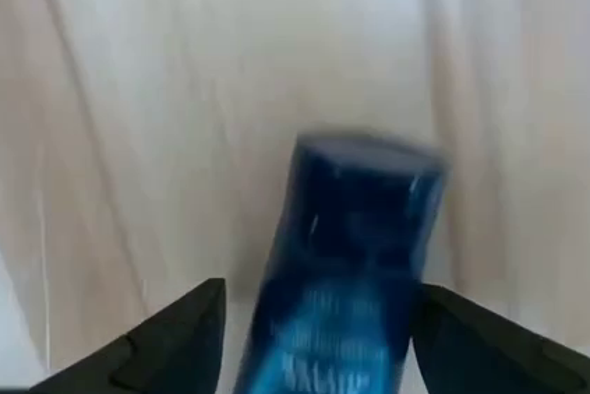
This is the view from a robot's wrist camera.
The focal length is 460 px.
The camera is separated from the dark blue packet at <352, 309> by 85 millimeters.
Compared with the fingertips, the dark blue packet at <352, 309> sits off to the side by 4 millimeters to the right.
